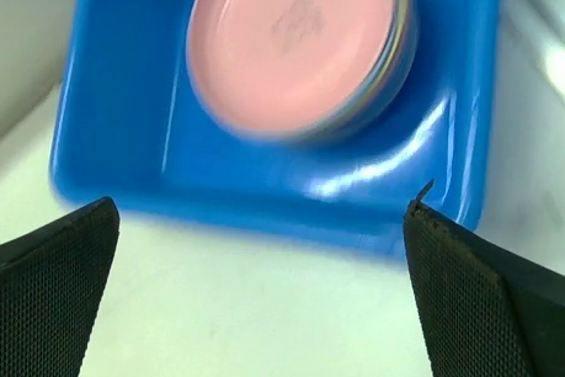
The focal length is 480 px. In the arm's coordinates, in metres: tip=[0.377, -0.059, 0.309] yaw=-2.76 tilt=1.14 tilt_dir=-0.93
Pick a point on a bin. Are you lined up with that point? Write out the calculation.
Bin: pixel (133, 113)
Going straight down, the gripper lands at: (443, 234)
Gap right in the picture ≈ -0.309 m
Gap up in the picture ≈ 0.133 m
Picture right, in the arm's axes = (cos(yaw), sin(yaw)) = (cos(-2.76), sin(-2.76)) = (-0.928, -0.372)
Picture up, in the arm's axes = (-sin(yaw), cos(yaw)) = (0.372, -0.928)
Move = gap right * picture right + gap up * picture up = -0.309 * (-0.928, -0.372) + 0.133 * (0.372, -0.928) = (0.336, -0.008) m
New position = tip + move = (0.377, -0.059) + (0.336, -0.008) = (0.713, -0.067) m
Distance to move = sqrt(0.336^2 + (-0.008)^2) = 0.336 m
Lined up (within 0.02 m)? 0.336 >= 0.02, so no
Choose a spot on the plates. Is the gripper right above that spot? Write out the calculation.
Plates: pixel (292, 16)
Going straight down, the gripper lands at: (443, 234)
Gap right in the picture ≈ -0.104 m
Gap up in the picture ≈ 0.189 m
Picture right, in the arm's axes = (cos(yaw), sin(yaw)) = (cos(-2.76), sin(-2.76)) = (-0.928, -0.372)
Picture up, in the arm's axes = (-sin(yaw), cos(yaw)) = (0.372, -0.928)
Move = gap right * picture right + gap up * picture up = -0.104 * (-0.928, -0.372) + 0.189 * (0.372, -0.928) = (0.167, -0.137) m
New position = tip + move = (0.377, -0.059) + (0.167, -0.137) = (0.544, -0.196) m
Distance to move = sqrt(0.167^2 + (-0.137)^2) = 0.216 m
Lined up (within 0.02 m)? 0.216 >= 0.02, so no
